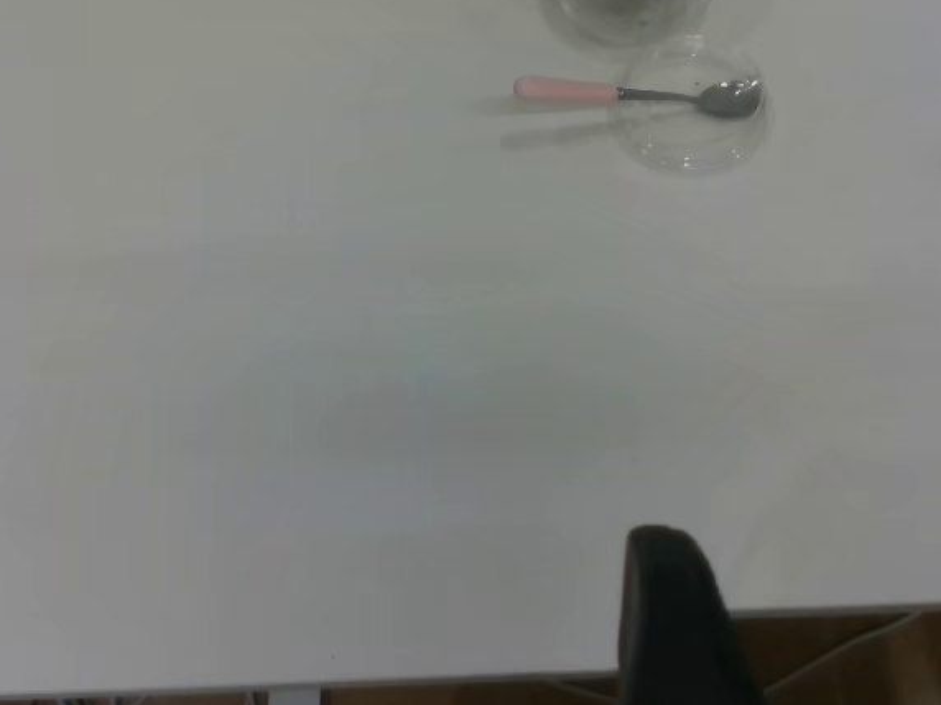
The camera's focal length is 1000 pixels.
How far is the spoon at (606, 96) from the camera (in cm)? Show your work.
Physical size: about 13.7 cm
Endpoints: (517, 96), (760, 98)
Size in the image = sqrt((760 - 517)^2 + (98 - 96)^2) = 243 px
Depth = focal length * physical size / size in the image = 1000 * 13.7 / 243 = 56.4 cm
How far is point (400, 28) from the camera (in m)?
0.603
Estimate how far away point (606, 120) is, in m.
0.571
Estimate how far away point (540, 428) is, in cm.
49.3
